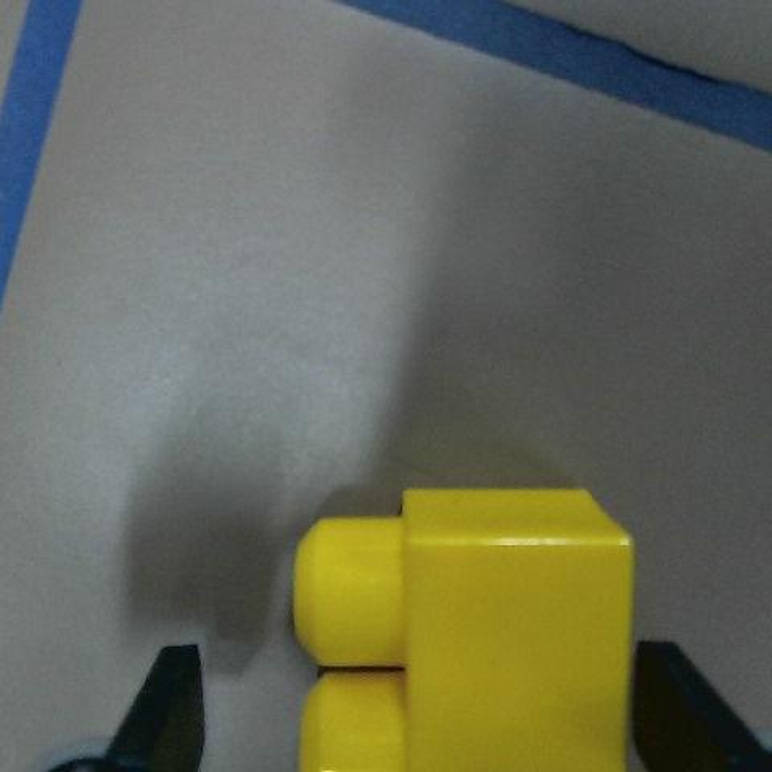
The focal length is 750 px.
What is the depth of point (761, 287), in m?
0.15
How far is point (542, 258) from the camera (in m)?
0.15
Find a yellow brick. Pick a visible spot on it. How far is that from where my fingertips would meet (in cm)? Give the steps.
Where the fingertips would meet: at (422, 656), depth ~ 16.0 cm
Yellow brick: at (513, 629), depth ~ 12.4 cm
Forward = object depth - fingertip depth = 12.4 - 16.0 = -3.6 cm
Right of the fingertips ~ 1.2 cm
Down from the fingertips ~ -1.7 cm
Distance = sqrt(forward**2 + right**2 + down**2) = sqrt((-3.6)**2 + 1.2**2 + (-1.7)**2) = 4.2 cm
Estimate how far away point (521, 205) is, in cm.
14.5
